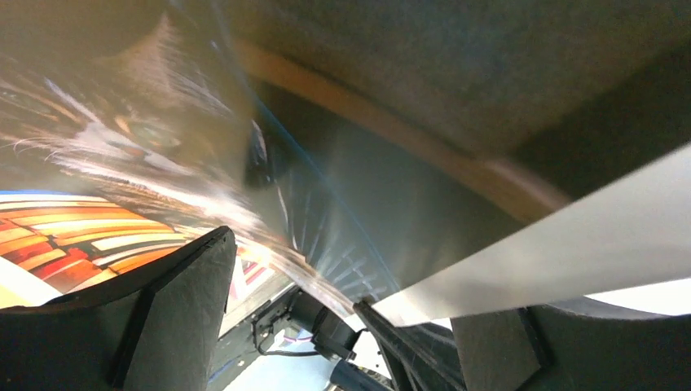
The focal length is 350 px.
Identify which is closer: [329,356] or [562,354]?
[562,354]

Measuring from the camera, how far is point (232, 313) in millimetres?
503

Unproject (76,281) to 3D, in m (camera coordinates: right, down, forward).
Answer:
(-0.227, 0.072, 0.293)

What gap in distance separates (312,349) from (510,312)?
0.734 m

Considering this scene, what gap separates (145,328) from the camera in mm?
79

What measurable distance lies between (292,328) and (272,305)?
9.5cm

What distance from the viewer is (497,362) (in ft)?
0.302

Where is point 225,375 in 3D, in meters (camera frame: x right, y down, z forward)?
(-0.185, 0.275, 0.537)

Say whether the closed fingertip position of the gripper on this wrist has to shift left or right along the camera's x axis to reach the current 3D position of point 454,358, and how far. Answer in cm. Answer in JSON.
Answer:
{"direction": "right", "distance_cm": 6.0}

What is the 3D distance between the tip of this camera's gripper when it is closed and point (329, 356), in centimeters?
46.3

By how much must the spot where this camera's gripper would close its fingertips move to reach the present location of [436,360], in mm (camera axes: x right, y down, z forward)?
(51, 67, 33)

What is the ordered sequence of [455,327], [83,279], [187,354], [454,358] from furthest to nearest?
1. [83,279]
2. [454,358]
3. [455,327]
4. [187,354]

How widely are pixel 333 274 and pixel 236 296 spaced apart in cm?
35.5

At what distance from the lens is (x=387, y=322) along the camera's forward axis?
7.57 inches

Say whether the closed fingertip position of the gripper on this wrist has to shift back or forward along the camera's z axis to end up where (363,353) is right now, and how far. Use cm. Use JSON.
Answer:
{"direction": "forward", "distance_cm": 38.3}

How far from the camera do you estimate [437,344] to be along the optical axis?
0.185 metres

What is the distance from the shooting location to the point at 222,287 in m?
0.131

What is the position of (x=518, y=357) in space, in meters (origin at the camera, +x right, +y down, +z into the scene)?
(0.040, 0.038, 0.081)

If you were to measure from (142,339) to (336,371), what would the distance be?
0.985 meters

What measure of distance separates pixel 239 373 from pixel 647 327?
627 millimetres

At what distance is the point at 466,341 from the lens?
4.52 inches

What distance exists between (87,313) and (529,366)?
0.292ft

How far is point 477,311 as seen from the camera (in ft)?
0.342

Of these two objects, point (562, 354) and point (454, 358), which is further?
point (454, 358)

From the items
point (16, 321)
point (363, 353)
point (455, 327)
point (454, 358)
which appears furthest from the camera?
point (363, 353)

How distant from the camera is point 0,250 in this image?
9.70 inches

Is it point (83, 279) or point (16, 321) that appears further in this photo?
point (83, 279)
